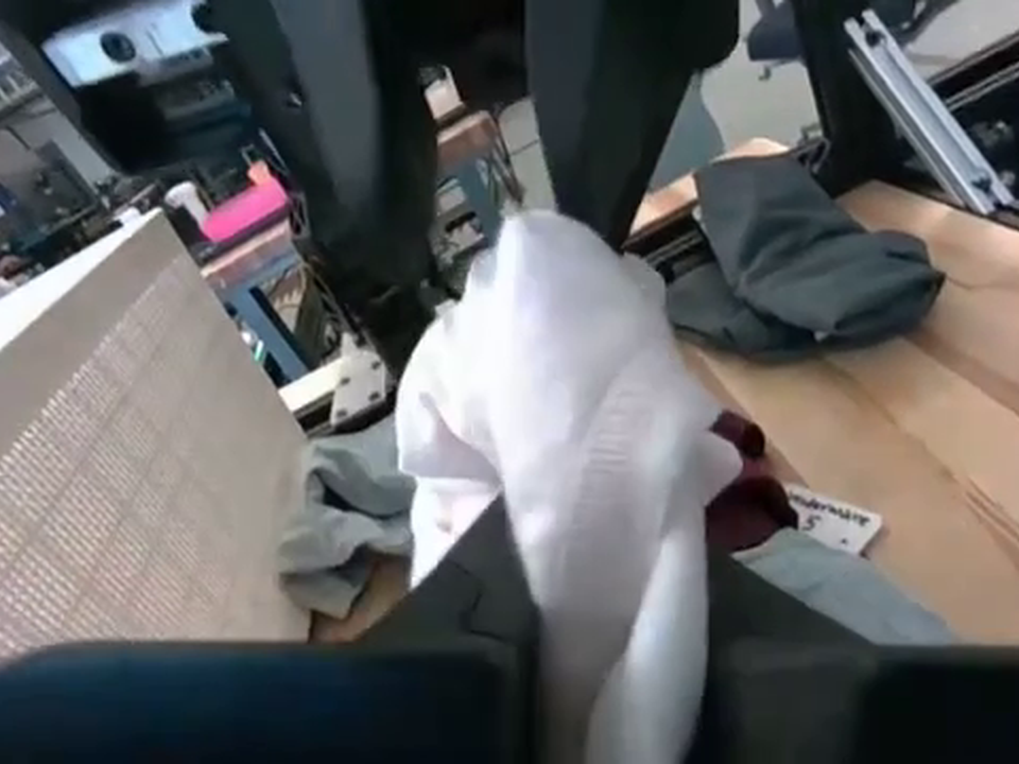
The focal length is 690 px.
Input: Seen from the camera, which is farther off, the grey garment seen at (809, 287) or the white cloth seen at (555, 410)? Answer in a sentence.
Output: In this photo, of the grey garment seen at (809, 287) and the white cloth seen at (555, 410), the more distant one is the grey garment.
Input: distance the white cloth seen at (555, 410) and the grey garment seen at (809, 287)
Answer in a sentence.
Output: A string stretched from the white cloth seen at (555, 410) to the grey garment seen at (809, 287) would measure 32.7 centimetres.
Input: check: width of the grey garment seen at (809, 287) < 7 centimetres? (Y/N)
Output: N
